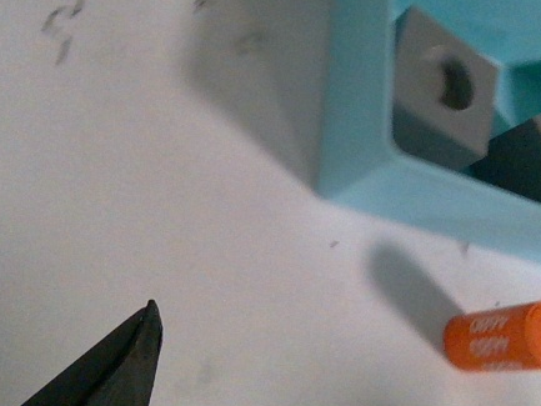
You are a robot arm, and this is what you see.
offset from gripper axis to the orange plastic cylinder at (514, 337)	right: 0.128 m and down: 0.171 m
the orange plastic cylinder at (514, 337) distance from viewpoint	0.331 m
